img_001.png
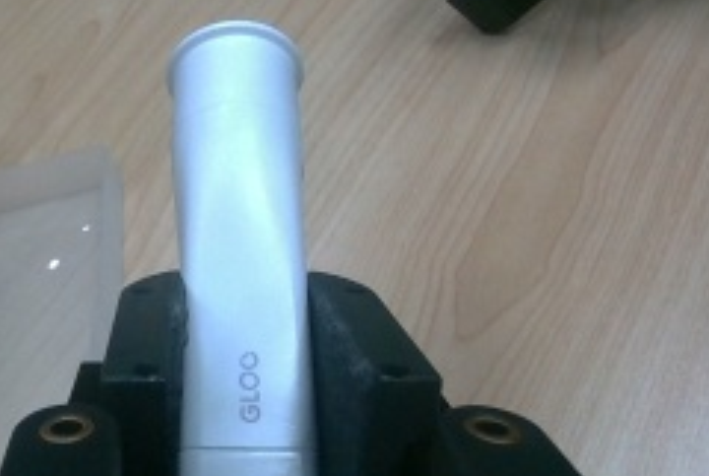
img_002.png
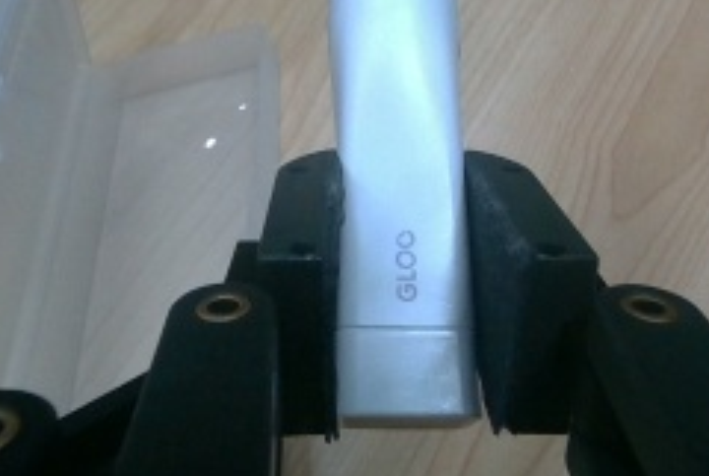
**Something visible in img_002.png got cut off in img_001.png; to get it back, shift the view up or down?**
down

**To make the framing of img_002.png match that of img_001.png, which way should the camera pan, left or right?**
right

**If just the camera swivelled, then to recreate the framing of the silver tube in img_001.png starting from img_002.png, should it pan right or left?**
right

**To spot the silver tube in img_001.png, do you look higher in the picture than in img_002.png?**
no

